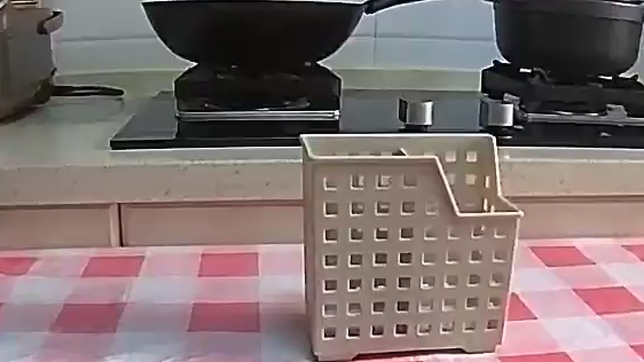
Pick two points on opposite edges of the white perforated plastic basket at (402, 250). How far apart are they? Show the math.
Physical span ≈ 14.9 cm
Opposite edges: (304, 248), (518, 243)
Apparent span = √((518 - 304)² + (248 - 243)²) = 214 px
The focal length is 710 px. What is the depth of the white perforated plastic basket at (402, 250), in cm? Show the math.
Depth = focal length · physical span / apparent span = 710 · 14.9 / 214 = 49.4 cm
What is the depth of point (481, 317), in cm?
49.4
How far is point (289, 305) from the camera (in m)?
0.58
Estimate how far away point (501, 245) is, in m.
0.48
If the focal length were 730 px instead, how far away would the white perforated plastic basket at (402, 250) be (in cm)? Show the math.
Depth = focal length · physical span / apparent span = 730 · 14.9 / 214 = 50.8 cm
